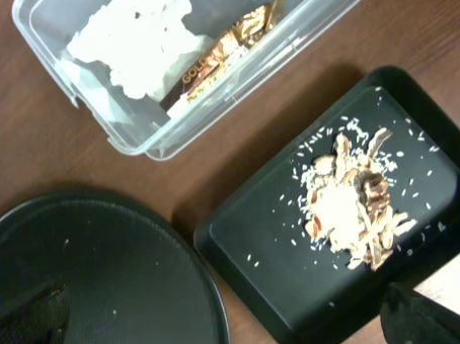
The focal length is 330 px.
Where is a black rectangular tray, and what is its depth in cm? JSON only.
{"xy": [312, 299], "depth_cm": 36.8}
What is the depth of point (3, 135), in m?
0.423
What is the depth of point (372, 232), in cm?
34.5
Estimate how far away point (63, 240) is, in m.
0.410
